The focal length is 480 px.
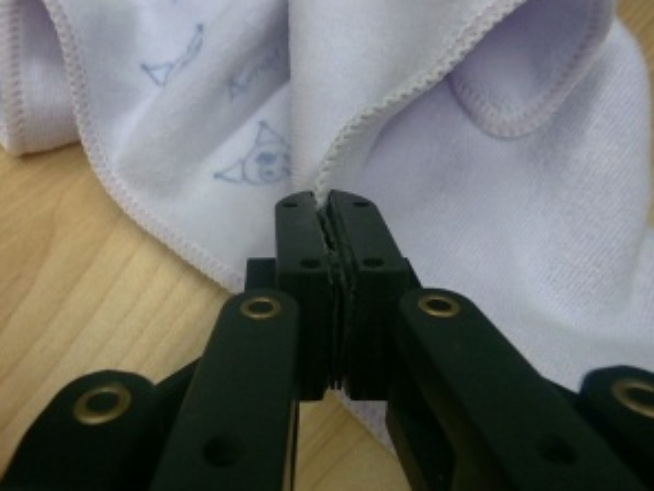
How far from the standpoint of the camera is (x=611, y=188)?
0.147 meters

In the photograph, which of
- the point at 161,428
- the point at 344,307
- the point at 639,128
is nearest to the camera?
the point at 161,428

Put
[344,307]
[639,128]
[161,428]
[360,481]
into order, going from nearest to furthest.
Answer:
[161,428] → [344,307] → [360,481] → [639,128]

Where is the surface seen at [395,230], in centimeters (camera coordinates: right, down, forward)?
(2.1, -0.5, 15.2)

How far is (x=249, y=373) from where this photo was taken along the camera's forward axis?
2.47 inches

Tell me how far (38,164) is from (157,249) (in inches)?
2.34

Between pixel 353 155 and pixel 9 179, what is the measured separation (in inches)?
4.81

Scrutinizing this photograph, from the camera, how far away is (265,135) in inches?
6.57

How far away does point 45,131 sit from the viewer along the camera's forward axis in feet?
0.510

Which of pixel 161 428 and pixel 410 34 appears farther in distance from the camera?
pixel 410 34

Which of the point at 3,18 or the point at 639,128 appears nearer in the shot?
the point at 3,18

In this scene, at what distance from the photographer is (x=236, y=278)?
0.134m

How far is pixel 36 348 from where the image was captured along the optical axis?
136 millimetres

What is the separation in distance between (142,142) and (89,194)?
0.090ft

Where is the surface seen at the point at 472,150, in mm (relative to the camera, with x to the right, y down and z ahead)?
(49, -33, 168)

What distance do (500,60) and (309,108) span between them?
0.070 m

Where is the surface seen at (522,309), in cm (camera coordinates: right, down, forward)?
(5.5, 1.8, 13.9)

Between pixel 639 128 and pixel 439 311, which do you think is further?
pixel 639 128

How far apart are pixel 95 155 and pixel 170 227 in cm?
3.7

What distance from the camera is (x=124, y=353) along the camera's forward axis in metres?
0.137

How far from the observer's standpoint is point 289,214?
110 millimetres

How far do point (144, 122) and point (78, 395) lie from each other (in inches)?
4.67

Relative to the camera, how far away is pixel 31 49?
144 millimetres
